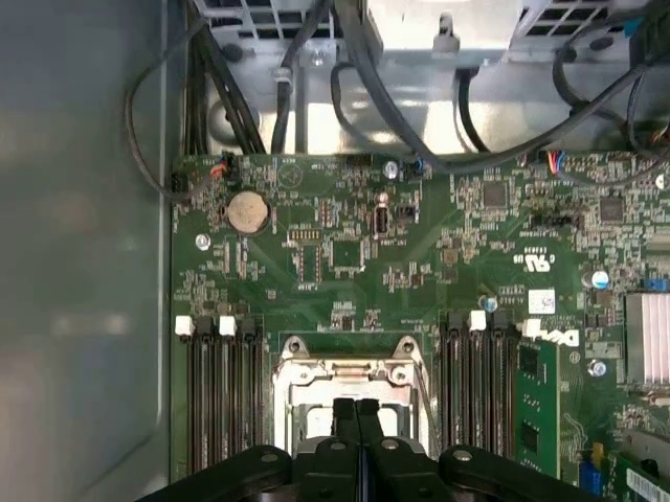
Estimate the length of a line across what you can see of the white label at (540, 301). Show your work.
Actual size ≈ 1.3 cm
Opposite edges: (529, 302), (554, 301)
Size in the image = sqrt((554 - 529)^2 + (302 - 301)^2) = 25 px
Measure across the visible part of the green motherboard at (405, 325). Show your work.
Actual size ≈ 21.9 cm
Opposite edges: (172, 323), (646, 328)
Size in the image = sqrt((646 - 172)^2 + (328 - 323)^2) = 474 px
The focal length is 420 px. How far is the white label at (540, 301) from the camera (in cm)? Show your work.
Depth = focal length * actual size / size in the image = 420 * 1.3 / 25 = 21.8 cm
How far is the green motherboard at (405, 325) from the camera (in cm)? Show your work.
Depth = focal length * actual size / size in the image = 420 * 21.9 / 474 = 19.4 cm
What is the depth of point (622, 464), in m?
0.176
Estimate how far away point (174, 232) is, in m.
0.209
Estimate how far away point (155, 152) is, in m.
0.196
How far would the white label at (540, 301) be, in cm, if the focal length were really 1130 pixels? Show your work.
Depth = focal length * actual size / size in the image = 1130 * 1.3 / 25 = 58.8 cm
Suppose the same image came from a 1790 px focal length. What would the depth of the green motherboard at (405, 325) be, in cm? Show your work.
Depth = focal length * actual size / size in the image = 1790 * 21.9 / 474 = 82.7 cm
